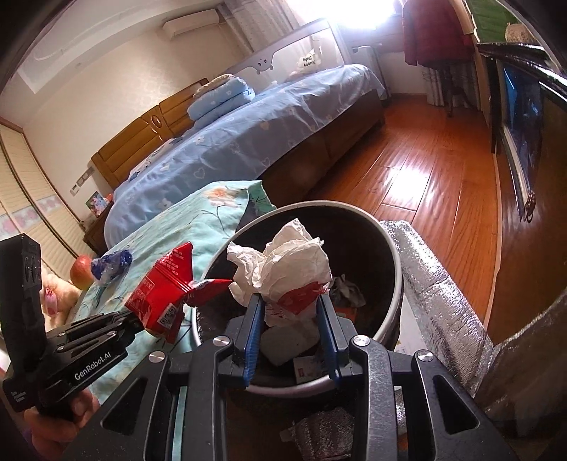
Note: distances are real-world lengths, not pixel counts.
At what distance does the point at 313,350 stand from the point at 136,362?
218 mm

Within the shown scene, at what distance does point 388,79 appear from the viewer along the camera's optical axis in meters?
1.63

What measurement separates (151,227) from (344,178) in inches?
37.27

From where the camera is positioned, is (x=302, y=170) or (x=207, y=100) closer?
(x=302, y=170)

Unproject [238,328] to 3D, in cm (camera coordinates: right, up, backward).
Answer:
(-2.1, -3.6, -8.7)

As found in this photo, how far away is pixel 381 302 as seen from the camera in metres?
0.22

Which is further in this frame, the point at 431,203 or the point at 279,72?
the point at 279,72

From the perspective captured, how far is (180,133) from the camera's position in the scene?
219.6 cm

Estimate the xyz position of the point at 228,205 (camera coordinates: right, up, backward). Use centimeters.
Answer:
(-10.2, 6.4, -36.0)

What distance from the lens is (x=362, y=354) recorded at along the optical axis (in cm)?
6.9

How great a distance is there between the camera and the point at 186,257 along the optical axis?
0.16 m

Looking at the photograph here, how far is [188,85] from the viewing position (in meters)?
2.08

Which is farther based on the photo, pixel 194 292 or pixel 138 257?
pixel 138 257

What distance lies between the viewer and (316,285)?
0.11 metres

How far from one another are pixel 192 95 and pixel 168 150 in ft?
3.71

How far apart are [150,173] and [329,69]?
1484 mm

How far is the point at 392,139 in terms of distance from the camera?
119.2 centimetres

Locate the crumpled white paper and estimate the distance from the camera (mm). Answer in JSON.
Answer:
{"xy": [287, 259], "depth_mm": 109}
